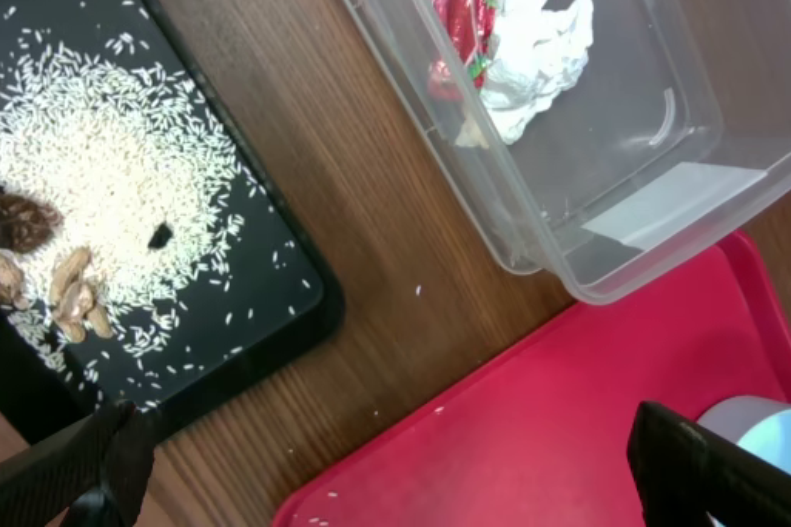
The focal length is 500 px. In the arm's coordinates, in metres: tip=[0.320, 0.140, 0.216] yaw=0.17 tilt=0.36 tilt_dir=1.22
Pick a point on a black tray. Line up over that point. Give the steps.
Black tray: pixel (42, 402)
Where the gripper would land: (322, 254)
Gap right in the image ~ -0.167 m
Gap up in the image ~ -0.086 m
Image right, in the arm's axes = (cos(yaw), sin(yaw)) = (cos(0.17), sin(0.17)) = (0.986, 0.169)
Image up, in the arm's axes = (-sin(yaw), cos(yaw)) = (-0.169, 0.986)
Move = gap right * image right + gap up * image up = -0.167 * (0.986, 0.169) + (-0.086) * (-0.169, 0.986) = (-0.150, -0.113) m
Target = tip + move = (0.320, 0.140) + (-0.150, -0.113) = (0.170, 0.027) m
Distance to move = sqrt((-0.150)**2 + (-0.113)**2) = 0.188 m
Lined up before moving (within 0.02 m)? 0.188 >= 0.02, so no
